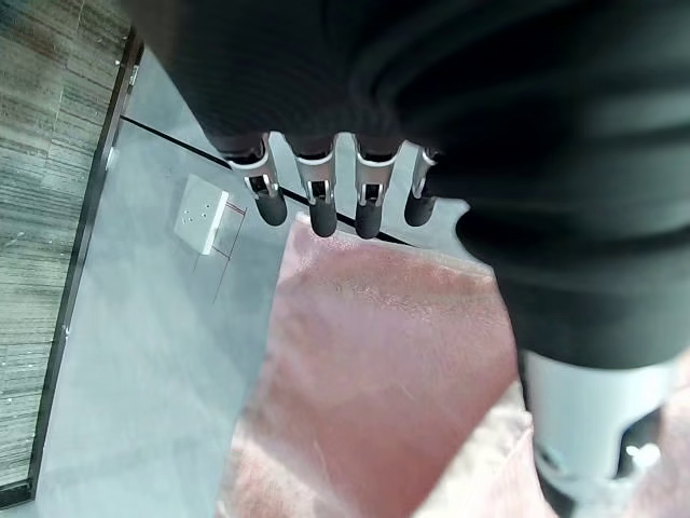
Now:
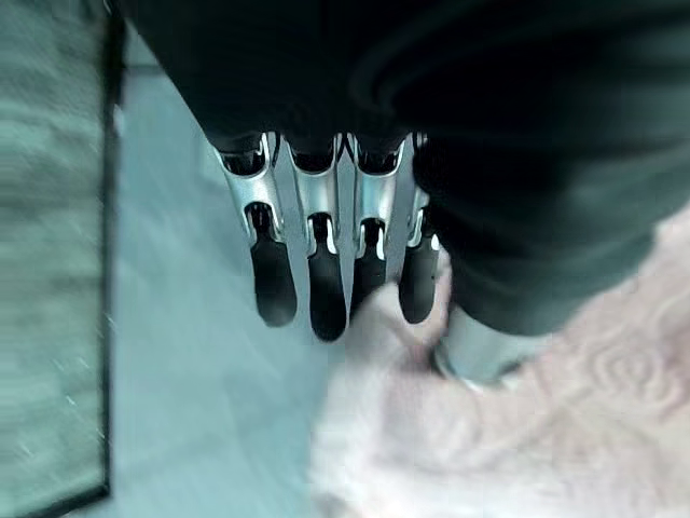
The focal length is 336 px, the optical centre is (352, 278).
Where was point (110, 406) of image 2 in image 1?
[48, 410]
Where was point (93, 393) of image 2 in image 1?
[33, 393]
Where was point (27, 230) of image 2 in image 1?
[4, 239]
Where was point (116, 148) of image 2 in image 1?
[103, 177]
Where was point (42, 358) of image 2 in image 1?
out of view
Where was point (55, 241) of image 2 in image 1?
[27, 251]
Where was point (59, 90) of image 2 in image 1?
[60, 124]
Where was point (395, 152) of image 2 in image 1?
on the gripper
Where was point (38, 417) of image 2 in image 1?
out of view
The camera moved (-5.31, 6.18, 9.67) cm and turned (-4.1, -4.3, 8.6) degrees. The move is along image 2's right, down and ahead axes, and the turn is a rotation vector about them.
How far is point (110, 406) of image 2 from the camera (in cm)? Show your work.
In image 1: (48, 410)
Lens distortion: small
Without the rotation = (48, 410) rotated by (4.1, 4.3, -8.6) degrees = (117, 414)
Parallax in y = 414 - 406 = 8 px, too small to triangulate
Depth ≈ 79.3 cm
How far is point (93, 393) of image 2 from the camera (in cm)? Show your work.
In image 1: (33, 393)
Lens distortion: small
Without the rotation = (33, 393) rotated by (4.1, 4.3, -8.6) degrees = (102, 401)
Parallax in x = 102 - 93 = 9 px, too small to triangulate
Depth ≈ 82.5 cm
